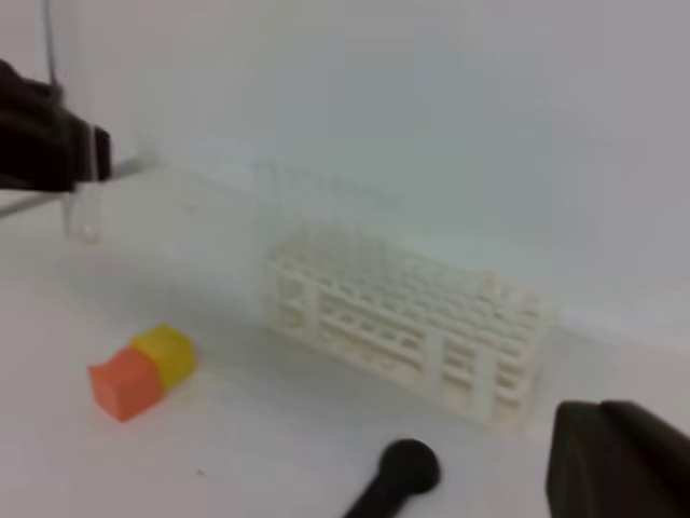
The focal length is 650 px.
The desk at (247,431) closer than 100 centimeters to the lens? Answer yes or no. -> yes
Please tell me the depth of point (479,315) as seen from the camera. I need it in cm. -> Approximately 56.1 centimeters.
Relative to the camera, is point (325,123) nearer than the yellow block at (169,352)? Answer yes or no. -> no
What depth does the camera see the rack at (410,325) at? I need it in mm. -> Around 525 millimeters.
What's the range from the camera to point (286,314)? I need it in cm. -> Estimated at 57.3 centimeters.
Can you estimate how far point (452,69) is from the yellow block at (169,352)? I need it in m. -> Approximately 0.340 meters.
